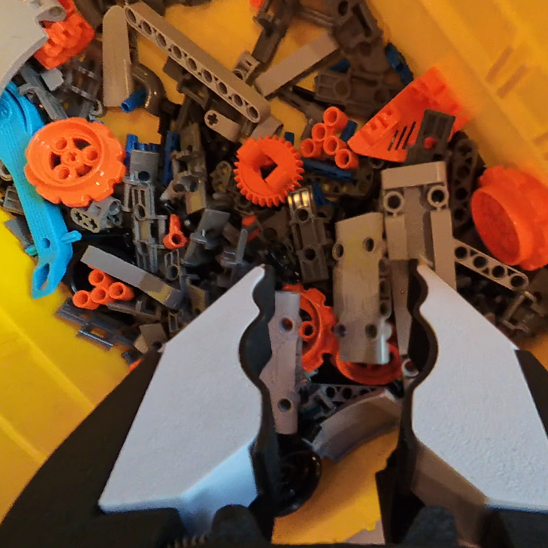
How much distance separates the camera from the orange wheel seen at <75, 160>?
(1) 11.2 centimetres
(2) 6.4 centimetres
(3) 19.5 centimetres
3

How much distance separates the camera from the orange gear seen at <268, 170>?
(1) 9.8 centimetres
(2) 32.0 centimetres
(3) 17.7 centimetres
3

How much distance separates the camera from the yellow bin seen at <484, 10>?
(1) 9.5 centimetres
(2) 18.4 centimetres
1

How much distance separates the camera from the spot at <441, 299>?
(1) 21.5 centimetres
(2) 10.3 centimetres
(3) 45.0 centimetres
2

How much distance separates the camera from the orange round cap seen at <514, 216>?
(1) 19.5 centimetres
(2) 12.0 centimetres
2

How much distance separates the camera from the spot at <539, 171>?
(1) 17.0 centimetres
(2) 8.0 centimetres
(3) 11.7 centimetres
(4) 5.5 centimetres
3

